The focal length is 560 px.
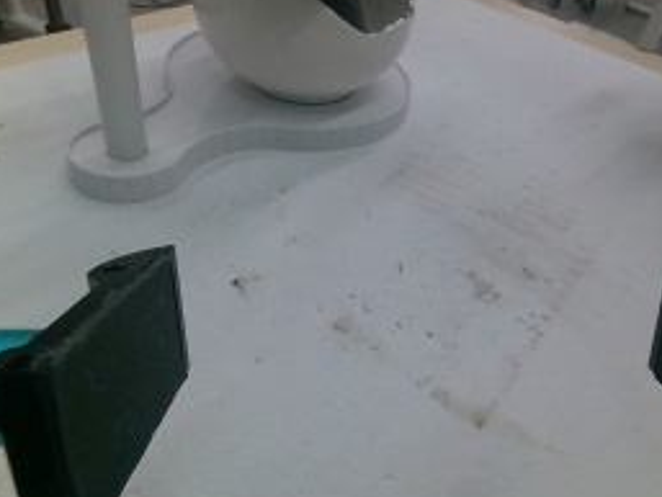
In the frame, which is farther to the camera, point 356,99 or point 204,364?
point 356,99

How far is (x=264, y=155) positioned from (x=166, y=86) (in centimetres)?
8.3

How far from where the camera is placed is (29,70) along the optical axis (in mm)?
379

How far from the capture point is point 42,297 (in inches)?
9.24

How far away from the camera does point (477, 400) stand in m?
0.219

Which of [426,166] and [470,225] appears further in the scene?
[426,166]

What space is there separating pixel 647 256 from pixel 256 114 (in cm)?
24.4

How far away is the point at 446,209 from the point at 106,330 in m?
0.258

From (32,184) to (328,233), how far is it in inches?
5.91

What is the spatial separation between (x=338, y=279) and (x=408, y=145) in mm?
139

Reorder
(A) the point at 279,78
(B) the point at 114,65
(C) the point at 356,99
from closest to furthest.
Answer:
(B) the point at 114,65 < (A) the point at 279,78 < (C) the point at 356,99

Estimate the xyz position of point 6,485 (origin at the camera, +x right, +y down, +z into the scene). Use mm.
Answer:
(-100, 74, 177)

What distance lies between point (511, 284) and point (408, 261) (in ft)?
0.173

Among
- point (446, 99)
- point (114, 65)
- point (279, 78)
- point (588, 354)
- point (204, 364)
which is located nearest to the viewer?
point (204, 364)

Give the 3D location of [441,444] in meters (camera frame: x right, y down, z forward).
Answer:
(0.041, 0.073, 0.203)

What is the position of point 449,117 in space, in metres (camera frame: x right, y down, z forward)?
(0.087, -0.095, 0.405)

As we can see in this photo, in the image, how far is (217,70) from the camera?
15.08 inches

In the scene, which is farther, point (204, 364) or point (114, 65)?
point (114, 65)

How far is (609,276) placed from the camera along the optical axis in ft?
0.944

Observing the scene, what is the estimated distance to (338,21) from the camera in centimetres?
30.2

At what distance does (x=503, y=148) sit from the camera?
38.0 centimetres

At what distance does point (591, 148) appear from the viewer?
39.6cm

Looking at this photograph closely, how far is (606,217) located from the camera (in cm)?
33.0
